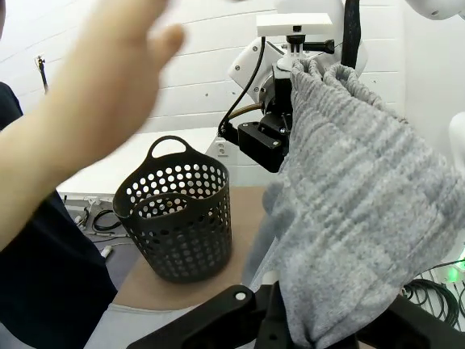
Assuming grippers parked at each side edge of the image and the closer one picks things up, will the right gripper pick up the pale grey cloth located at 381,221?
[1] yes [2] no
1
If you stood beside the camera facing the same way as the lens, which side is the pale grey cloth located at 381,221 on, left or right?
[1] left [2] right
2
